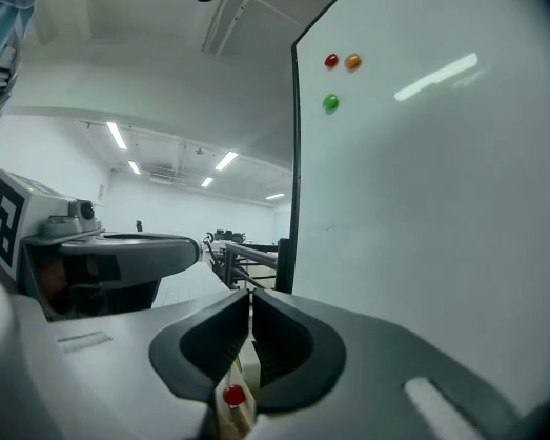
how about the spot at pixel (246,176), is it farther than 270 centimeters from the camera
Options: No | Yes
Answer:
Yes
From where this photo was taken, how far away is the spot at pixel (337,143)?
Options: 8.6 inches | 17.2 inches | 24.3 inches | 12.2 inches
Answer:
8.6 inches
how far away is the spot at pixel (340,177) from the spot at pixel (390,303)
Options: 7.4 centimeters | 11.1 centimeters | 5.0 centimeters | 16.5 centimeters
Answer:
16.5 centimeters
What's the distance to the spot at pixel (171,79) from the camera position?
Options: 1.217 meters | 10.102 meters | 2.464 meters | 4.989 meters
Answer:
1.217 meters
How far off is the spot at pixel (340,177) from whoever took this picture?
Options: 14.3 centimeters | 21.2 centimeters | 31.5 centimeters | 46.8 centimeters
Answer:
21.2 centimeters
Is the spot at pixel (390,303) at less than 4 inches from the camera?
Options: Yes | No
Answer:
No
